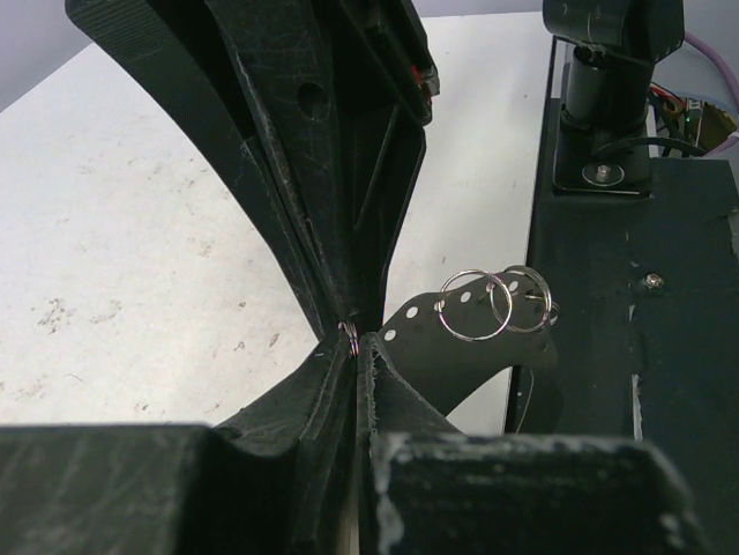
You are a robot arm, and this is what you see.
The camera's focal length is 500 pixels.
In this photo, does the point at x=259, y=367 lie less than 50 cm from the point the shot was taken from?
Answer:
yes
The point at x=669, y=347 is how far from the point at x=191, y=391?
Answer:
About 0.295 m.
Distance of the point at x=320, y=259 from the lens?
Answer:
Roughly 0.143 m from the viewpoint.
